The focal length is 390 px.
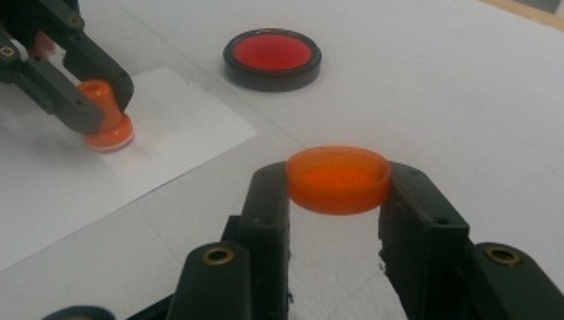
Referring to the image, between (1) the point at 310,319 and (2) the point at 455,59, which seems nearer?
(1) the point at 310,319

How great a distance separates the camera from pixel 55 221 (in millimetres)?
177

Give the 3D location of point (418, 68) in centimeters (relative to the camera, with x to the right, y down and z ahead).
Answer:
(10.3, -6.9, 28.6)

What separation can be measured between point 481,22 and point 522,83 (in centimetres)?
10.6

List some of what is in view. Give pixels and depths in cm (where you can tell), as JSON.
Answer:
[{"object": "shallow round orange cap", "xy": [338, 177]}, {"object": "paper", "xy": [36, 193], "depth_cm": 18.9}]

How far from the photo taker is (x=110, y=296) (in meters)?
0.151

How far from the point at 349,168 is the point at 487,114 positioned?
18.7 centimetres

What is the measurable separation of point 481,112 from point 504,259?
0.684 ft

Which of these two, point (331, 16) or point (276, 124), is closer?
point (276, 124)

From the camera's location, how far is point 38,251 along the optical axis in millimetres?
165

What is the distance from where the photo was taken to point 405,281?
3.13 inches

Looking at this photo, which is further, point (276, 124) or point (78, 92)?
point (276, 124)

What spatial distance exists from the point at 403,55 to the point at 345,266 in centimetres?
20.1

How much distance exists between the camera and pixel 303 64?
0.853 ft

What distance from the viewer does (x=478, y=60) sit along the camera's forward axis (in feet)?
0.974

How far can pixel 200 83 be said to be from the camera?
263mm

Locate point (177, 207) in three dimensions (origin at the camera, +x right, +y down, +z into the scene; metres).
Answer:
(-0.049, 0.023, 0.184)

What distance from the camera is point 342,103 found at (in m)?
0.250
